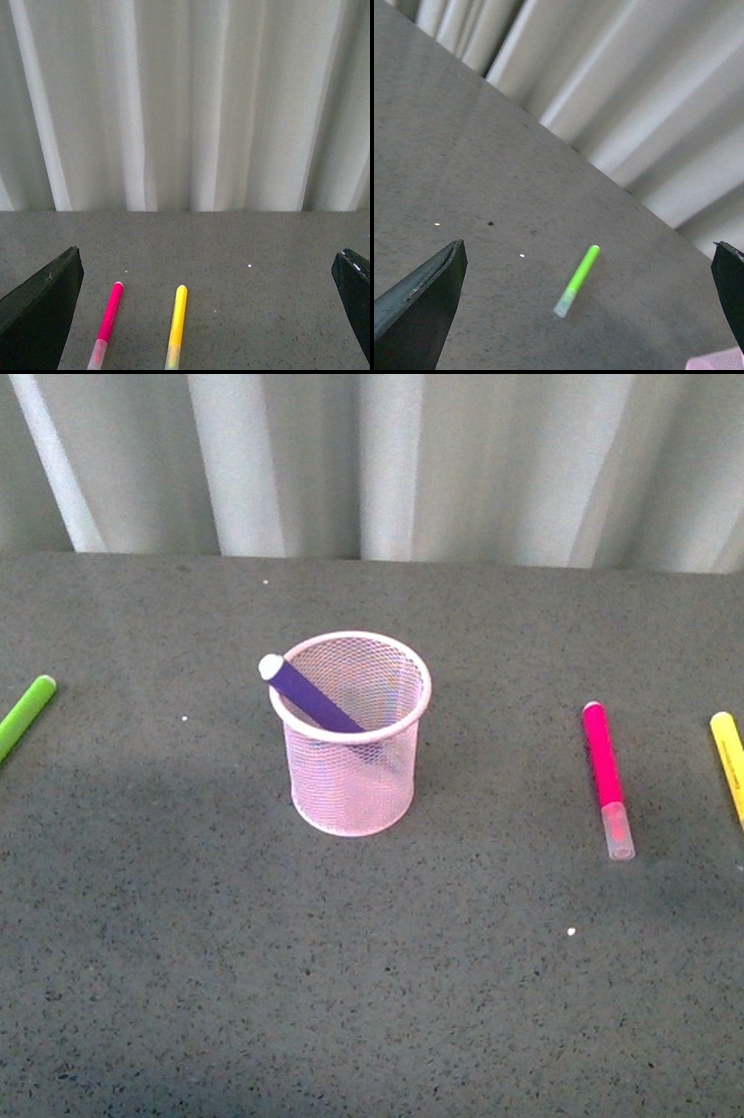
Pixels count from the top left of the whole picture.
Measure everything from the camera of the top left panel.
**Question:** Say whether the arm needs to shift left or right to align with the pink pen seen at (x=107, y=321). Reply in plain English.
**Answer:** Horizontally, the pink pen seen at (x=107, y=321) is offset from the gripper to the left.

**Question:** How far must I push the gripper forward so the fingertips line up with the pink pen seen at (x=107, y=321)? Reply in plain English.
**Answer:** Depth-wise, along the approach, the pink pen seen at (x=107, y=321) lies in front of the fingers by 18 centimeters.

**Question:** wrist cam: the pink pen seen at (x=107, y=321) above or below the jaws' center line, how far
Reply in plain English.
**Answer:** To bring the jaws onto the pink pen seen at (x=107, y=321) vertically in the wrist view, the gripper should travel 28 centimeters down.

